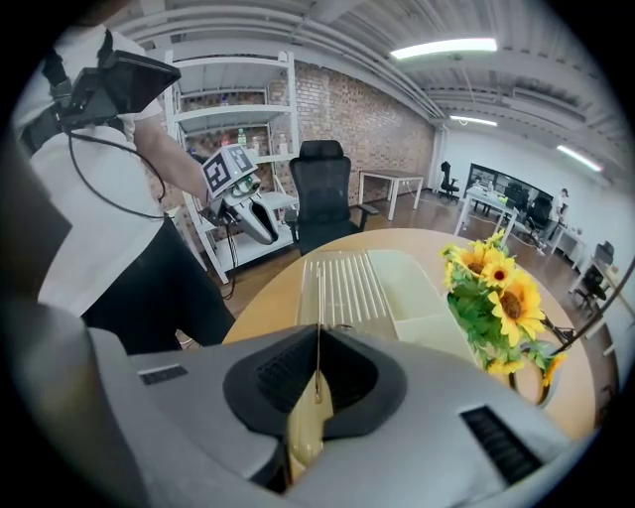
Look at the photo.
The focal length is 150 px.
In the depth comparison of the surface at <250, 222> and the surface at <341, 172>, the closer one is the surface at <250, 222>.
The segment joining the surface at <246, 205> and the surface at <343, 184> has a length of 933 mm.
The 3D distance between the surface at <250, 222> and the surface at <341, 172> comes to 959 mm.
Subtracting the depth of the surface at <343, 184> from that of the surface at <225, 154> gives -832 mm.
